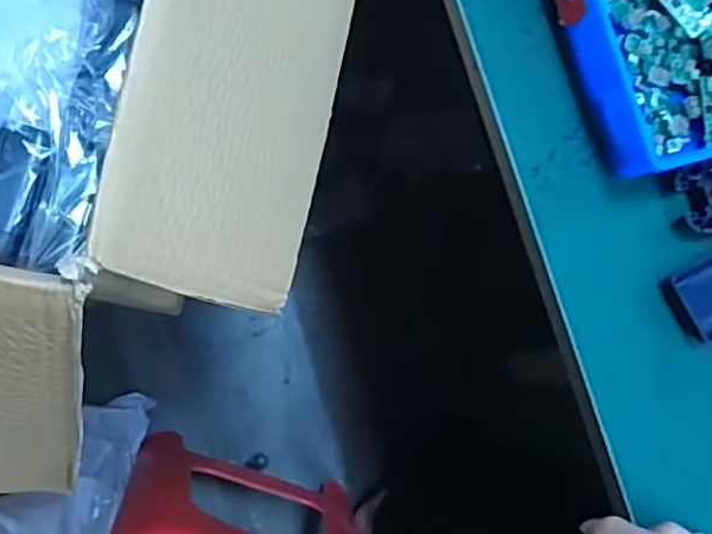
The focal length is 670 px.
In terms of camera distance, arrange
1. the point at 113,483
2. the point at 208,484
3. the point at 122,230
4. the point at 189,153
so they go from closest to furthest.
1. the point at 122,230
2. the point at 189,153
3. the point at 113,483
4. the point at 208,484

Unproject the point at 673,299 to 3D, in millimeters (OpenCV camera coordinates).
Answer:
(178, 20, 421)

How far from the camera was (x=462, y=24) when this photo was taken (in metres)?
0.44

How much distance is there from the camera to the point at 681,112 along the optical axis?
0.43 meters

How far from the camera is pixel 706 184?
43.3 cm

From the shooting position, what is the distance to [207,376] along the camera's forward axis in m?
1.13

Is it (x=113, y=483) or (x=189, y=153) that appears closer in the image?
(x=189, y=153)

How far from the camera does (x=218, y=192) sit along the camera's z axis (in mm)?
328

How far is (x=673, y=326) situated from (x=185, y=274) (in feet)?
0.95

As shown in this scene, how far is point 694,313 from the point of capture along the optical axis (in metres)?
0.42

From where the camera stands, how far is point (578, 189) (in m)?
0.43

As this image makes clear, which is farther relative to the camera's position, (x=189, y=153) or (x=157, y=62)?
(x=189, y=153)

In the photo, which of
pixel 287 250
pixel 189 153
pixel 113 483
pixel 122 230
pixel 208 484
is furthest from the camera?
pixel 208 484

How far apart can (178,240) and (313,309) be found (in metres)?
0.88

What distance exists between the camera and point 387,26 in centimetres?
109.4

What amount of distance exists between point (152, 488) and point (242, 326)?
0.36 metres

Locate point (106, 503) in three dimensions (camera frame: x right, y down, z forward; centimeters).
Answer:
(-38.0, 35.9, 94.7)

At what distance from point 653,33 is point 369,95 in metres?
0.74

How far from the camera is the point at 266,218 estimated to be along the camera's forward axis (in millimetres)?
376

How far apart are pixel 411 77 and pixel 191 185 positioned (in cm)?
85.1

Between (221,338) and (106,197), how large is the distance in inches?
35.58

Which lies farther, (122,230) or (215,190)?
(215,190)

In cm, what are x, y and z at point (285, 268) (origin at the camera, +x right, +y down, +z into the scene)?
(-4.7, 0.1, 41.2)
